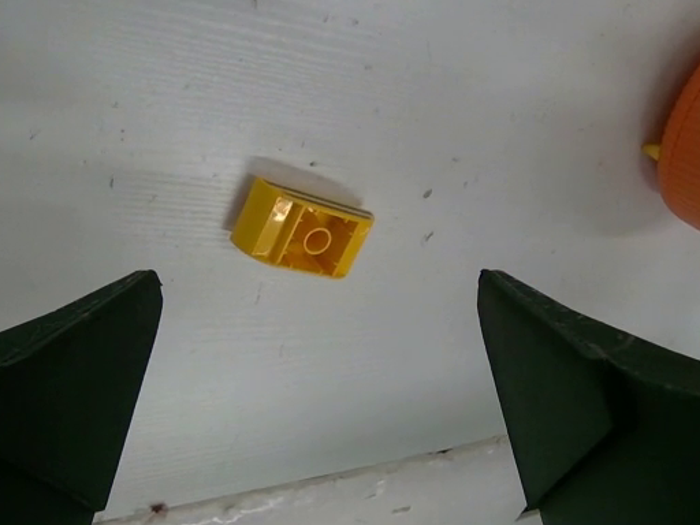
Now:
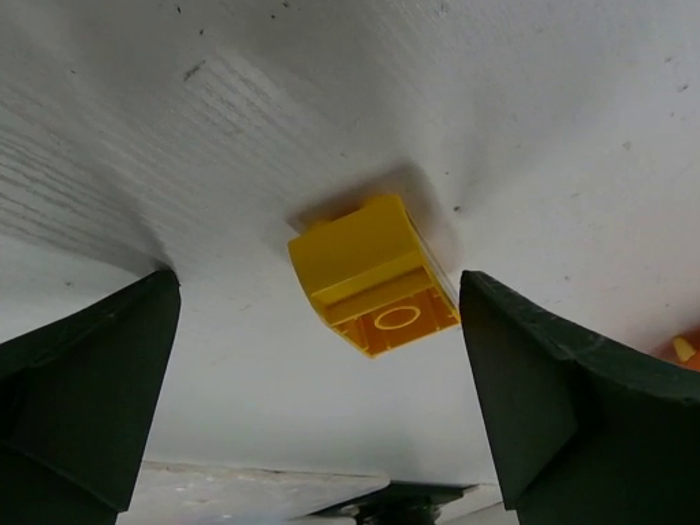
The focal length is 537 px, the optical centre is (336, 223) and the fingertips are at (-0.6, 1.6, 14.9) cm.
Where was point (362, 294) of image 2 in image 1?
[281, 237]
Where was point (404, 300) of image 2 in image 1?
[309, 227]
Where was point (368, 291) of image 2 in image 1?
[280, 233]
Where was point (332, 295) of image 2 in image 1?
[265, 248]
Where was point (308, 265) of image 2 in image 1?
[243, 241]
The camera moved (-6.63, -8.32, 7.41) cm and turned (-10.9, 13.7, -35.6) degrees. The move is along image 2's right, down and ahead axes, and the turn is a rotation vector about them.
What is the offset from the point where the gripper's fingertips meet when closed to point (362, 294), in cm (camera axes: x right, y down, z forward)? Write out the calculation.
In image 1: (281, 237)
Lens distortion: small
Corrected for the turn = (281, 237) rotated by (10.9, -13.7, 35.6) degrees = (186, 60)
Disparity in y = 60 - 294 = -234 px
Pixels from centre = 60 - 223 = -163 px
Depth = (focal length × move down - pixels from centre × move ahead) / disparity = (537 × (-8.32) - (-163) × 7.41) / (-234) = (-4467.84 - (-1207.83)) / (-234) = -3260.01 / (-234) = 13.9 cm
Right of the camera = (x - centre x) × depth / focal length = (362 - 336) × 13.9 / 537 = 0.7 cm
Down from the camera = (y - centre y) × depth / focal length = (294 - 223) × 13.9 / 537 = 1.8 cm
Offset = (right, down, depth) - fingertips = (0.7, 1.8, 13.9) - (-0.6, 1.6, 14.9) = (1.3, 0.2, -1.0) cm
Between the fingers? yes
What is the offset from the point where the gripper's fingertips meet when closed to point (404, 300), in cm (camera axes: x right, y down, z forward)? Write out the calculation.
In image 1: (309, 227)
Lens distortion: small
Corrected for the turn = (309, 227) rotated by (10.9, -13.7, 35.6) degrees = (218, 70)
Disparity in y = 70 - 300 = -230 px
Pixels from centre = 70 - 223 = -153 px
Depth = (focal length × move down - pixels from centre × move ahead) / disparity = (537 × (-8.32) - (-153) × 7.41) / (-230) = (-4467.84 - (-1133.73)) / (-230) = -3334.11 / (-230) = 14.5 cm
Right of the camera = (x - centre x) × depth / focal length = (404 - 336) × 14.5 / 537 = 1.8 cm
Down from the camera = (y - centre y) × depth / focal length = (300 - 223) × 14.5 / 537 = 2.1 cm
Offset = (right, down, depth) - fingertips = (1.8, 2.1, 14.5) - (-0.6, 1.6, 14.9) = (2.4, 0.5, -0.4) cm
Between the fingers? maybe
